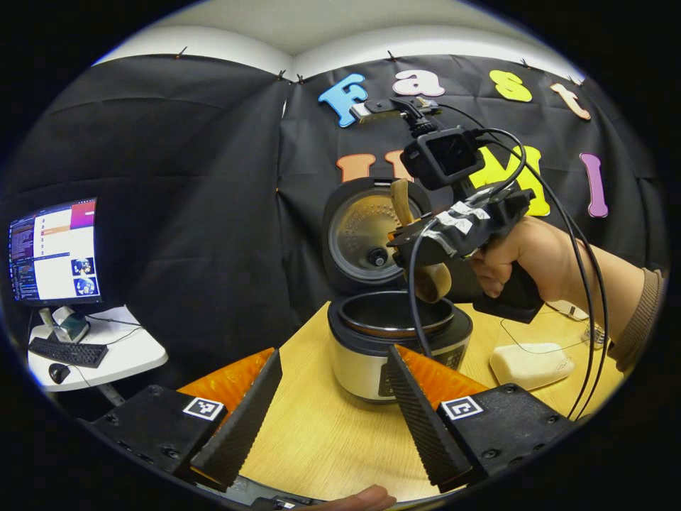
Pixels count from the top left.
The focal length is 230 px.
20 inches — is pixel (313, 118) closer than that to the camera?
No

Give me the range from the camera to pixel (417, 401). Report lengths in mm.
~78 millimeters

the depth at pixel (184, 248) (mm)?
~652 millimeters

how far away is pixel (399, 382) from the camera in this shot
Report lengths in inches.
~4.2 inches

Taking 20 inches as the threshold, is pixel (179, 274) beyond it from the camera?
Yes

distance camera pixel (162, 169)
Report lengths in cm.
~54.4 centimeters

